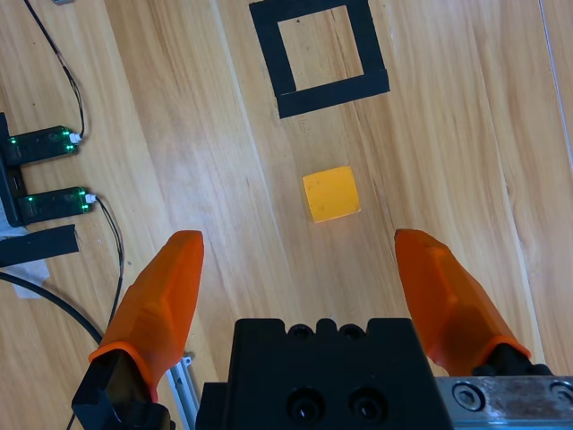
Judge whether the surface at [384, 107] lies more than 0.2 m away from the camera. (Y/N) Y
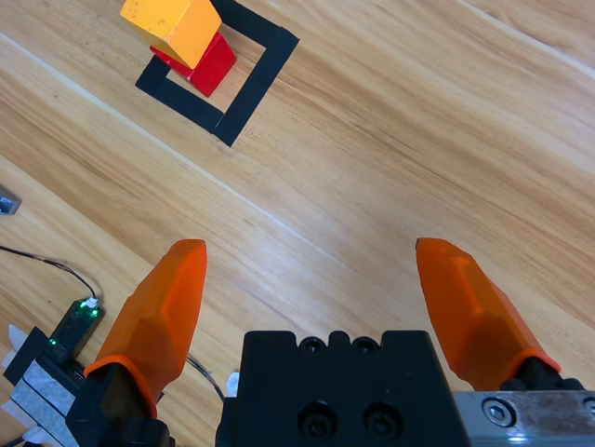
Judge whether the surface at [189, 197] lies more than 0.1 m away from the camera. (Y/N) Y
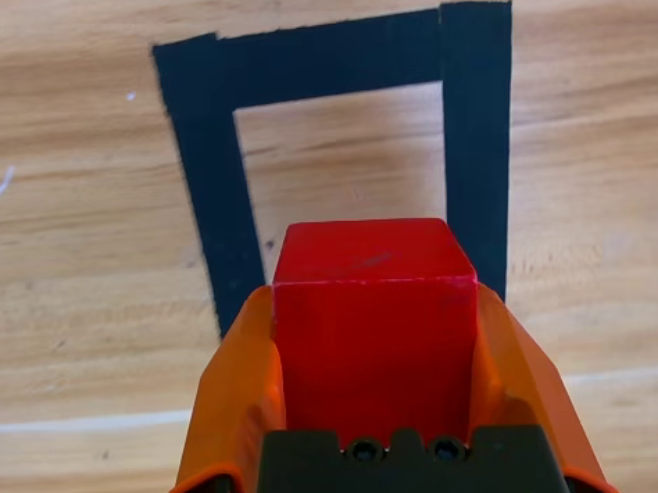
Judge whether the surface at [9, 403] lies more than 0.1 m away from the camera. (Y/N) Y
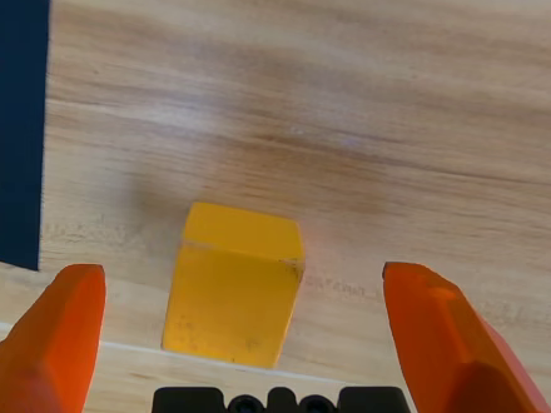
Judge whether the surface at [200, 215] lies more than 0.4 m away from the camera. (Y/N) N
